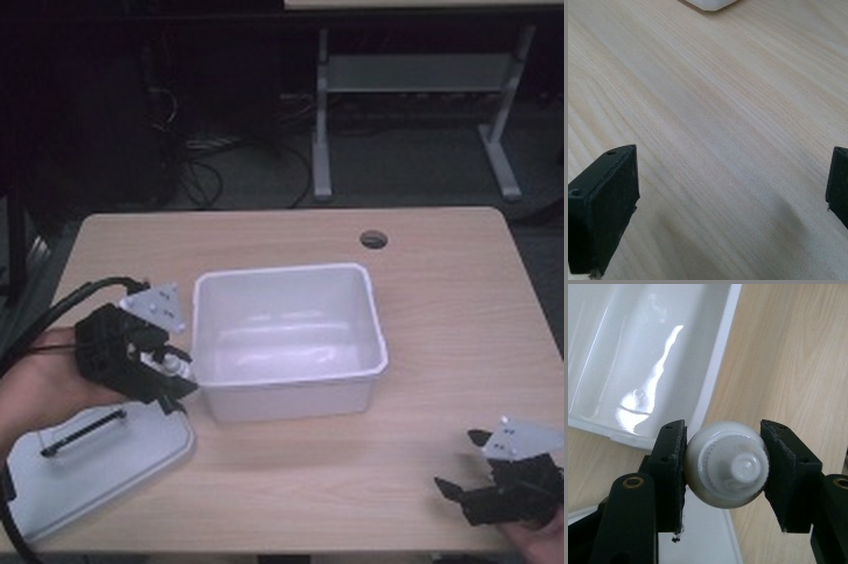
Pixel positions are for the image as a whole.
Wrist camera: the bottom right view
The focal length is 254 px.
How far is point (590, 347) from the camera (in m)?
0.31
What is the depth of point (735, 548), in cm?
26.1
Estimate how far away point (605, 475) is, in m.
0.28
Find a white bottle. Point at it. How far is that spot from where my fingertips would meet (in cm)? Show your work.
Where the fingertips would meet: at (722, 441), depth ≈ 11.4 cm
White bottle: at (725, 462), depth ≈ 8.1 cm
Ahead = object depth - fingertip depth = 8.1 - 11.4 = -3.3 cm
Right of the fingertips ≈ -0.2 cm
Down from the fingertips ≈ 0.5 cm
Distance = sqrt(ahead^2 + right^2 + down^2) = sqrt((-3.3)^2 + (-0.2)^2 + 0.5^2) = 3.3 cm
